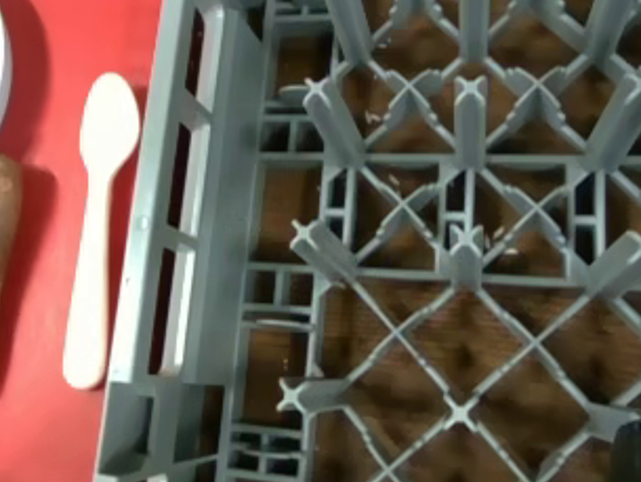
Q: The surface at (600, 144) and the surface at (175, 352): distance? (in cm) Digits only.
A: 18.0
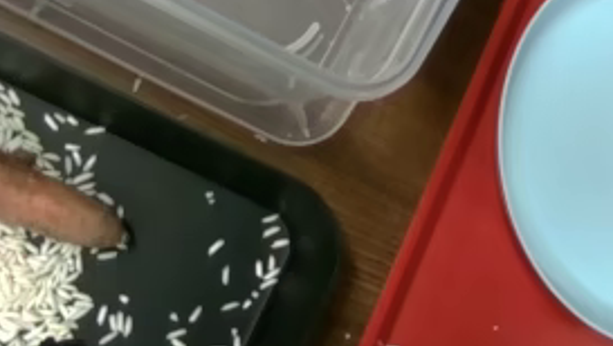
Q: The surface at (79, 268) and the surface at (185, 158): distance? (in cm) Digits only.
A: 5.1
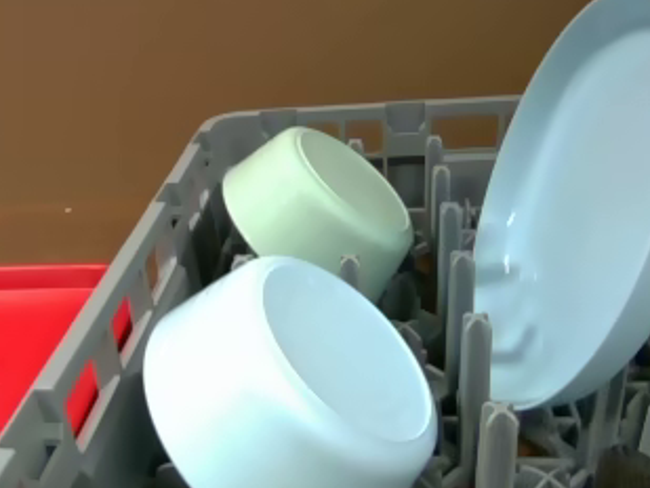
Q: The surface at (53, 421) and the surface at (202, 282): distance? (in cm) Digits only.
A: 19.9
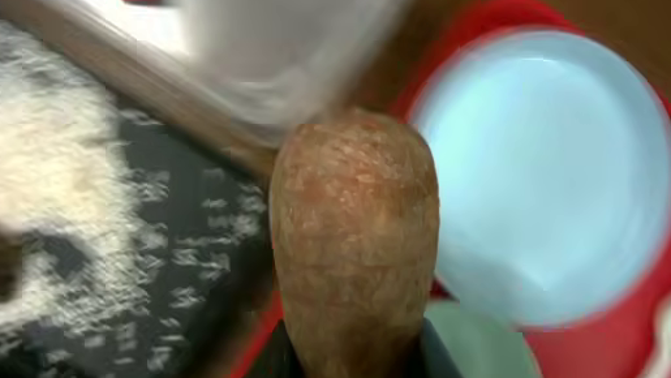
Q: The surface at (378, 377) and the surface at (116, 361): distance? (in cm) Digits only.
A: 24.1
